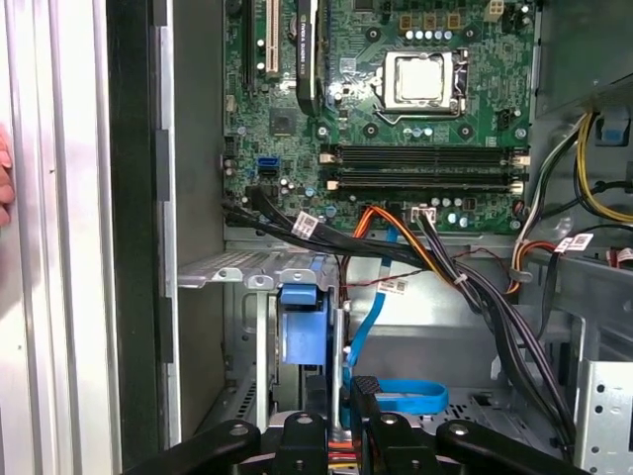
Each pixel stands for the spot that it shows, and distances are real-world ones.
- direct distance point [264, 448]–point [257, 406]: 10.1 cm
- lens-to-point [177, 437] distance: 19.0 cm
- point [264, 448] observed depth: 10.4 cm
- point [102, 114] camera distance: 35.0 cm
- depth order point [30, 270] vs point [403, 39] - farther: point [30, 270]
